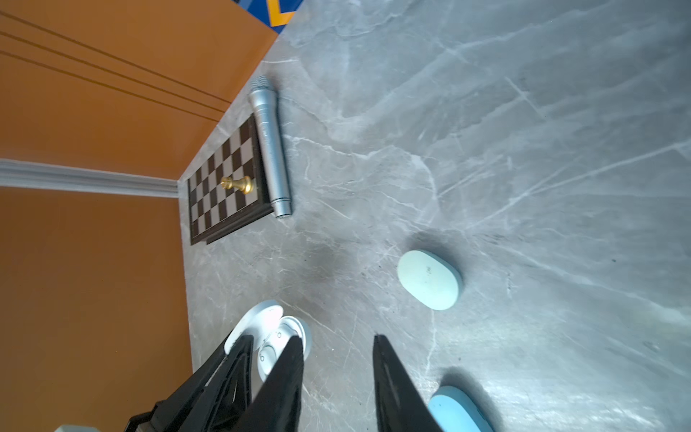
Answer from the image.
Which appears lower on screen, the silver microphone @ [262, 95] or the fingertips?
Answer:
the fingertips
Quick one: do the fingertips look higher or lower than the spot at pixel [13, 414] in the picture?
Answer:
higher
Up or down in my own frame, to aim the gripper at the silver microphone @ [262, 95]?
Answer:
up
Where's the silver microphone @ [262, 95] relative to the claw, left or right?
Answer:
left
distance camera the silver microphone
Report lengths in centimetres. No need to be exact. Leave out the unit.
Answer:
40
